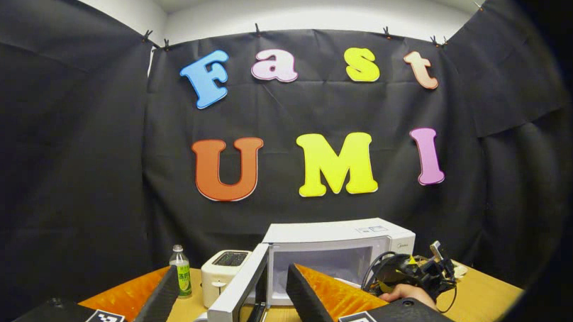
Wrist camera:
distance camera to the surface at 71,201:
49.7 centimetres
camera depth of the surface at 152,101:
89.1 centimetres
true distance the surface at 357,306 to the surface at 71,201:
86.5 centimetres
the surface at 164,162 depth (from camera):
84.7 centimetres
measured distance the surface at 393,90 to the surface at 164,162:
113.5 centimetres
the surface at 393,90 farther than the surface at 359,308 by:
90.9 centimetres
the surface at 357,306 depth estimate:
8.8 centimetres
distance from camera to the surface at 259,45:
104.1 centimetres
